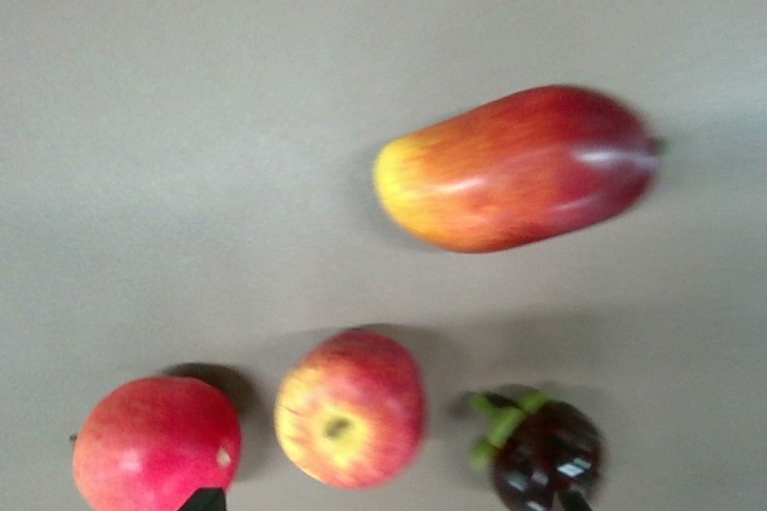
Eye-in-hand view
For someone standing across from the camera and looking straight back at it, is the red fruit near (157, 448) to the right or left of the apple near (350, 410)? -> right
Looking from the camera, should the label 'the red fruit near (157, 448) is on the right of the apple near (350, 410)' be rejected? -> yes
